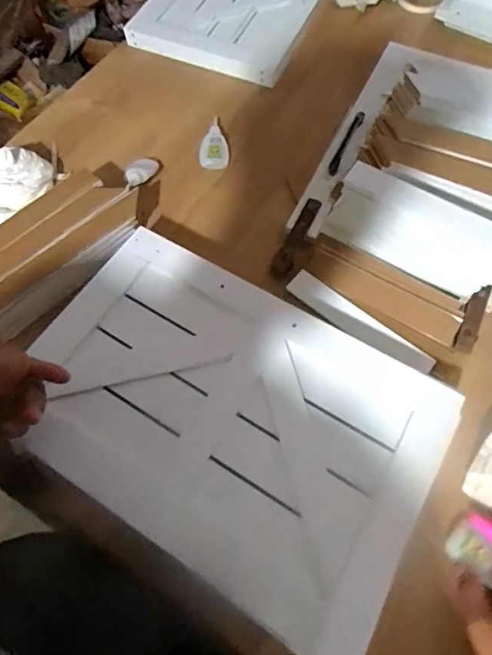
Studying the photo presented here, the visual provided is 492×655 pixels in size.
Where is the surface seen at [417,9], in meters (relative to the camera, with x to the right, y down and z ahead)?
(0.313, -0.580, 0.820)

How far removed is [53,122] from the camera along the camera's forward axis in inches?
27.72

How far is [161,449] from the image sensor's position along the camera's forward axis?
18.66 inches

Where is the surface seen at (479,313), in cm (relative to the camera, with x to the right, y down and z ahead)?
(27.6, -1.7, 55.2)

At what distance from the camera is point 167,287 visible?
0.55 meters

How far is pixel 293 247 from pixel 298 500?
30.1 cm

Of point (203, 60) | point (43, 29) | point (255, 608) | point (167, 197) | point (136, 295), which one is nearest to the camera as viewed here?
point (255, 608)

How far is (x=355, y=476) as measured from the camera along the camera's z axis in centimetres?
45.9

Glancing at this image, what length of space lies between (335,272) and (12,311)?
379mm

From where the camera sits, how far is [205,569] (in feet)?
1.46

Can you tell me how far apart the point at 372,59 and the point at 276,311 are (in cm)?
51.7

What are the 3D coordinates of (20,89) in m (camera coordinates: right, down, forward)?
(-0.751, -0.793, 1.548)

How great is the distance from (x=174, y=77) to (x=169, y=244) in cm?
33.6

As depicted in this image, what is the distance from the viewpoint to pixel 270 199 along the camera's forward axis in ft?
2.08

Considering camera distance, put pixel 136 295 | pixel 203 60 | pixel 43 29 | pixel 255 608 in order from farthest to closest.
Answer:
pixel 43 29 > pixel 203 60 > pixel 136 295 > pixel 255 608

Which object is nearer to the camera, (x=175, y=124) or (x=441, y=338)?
(x=441, y=338)

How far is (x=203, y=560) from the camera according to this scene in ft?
1.46

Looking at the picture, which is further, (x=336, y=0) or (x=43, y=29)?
(x=43, y=29)

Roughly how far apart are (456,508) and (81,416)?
38.6 centimetres

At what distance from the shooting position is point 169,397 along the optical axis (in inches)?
19.57

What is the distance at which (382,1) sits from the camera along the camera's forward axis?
2.641ft

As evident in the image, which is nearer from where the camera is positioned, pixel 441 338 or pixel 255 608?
pixel 255 608

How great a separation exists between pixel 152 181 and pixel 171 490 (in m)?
0.42
